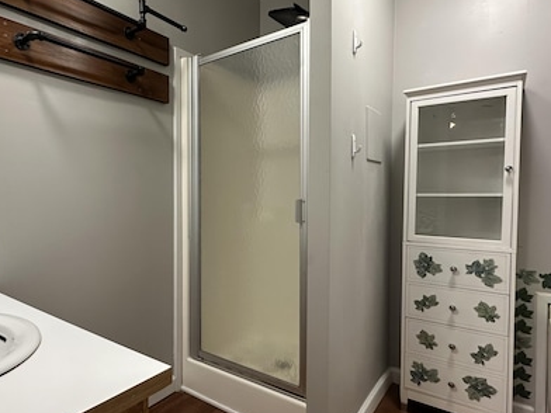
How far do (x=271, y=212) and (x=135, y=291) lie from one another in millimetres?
796

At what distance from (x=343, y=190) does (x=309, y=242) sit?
274 mm

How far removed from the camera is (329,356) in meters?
1.56

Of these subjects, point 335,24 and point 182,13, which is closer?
point 335,24

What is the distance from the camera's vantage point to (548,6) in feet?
7.11

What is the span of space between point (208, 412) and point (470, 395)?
1.30 meters

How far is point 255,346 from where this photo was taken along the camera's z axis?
200 cm

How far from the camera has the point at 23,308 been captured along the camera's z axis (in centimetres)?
97

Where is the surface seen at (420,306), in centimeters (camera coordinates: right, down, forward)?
(73, 53, 214)

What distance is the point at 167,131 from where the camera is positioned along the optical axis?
6.34 feet

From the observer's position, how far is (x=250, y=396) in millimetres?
1891

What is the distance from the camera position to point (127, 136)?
1.67 m

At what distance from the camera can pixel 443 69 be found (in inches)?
92.7

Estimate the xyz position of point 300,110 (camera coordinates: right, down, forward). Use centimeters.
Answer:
(9, -45, 176)

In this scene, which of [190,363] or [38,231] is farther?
[190,363]

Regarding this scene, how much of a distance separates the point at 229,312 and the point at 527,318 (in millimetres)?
1550

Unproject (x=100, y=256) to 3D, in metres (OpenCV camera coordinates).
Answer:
(-0.80, 0.23, 1.56)

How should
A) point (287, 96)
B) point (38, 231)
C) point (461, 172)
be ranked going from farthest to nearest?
point (461, 172) > point (287, 96) > point (38, 231)

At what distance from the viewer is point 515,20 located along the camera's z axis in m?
2.22

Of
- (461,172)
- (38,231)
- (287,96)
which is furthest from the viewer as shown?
(461,172)

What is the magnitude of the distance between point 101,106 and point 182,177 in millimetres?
633

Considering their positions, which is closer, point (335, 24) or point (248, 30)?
point (335, 24)

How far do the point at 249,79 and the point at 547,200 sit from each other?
5.36 ft
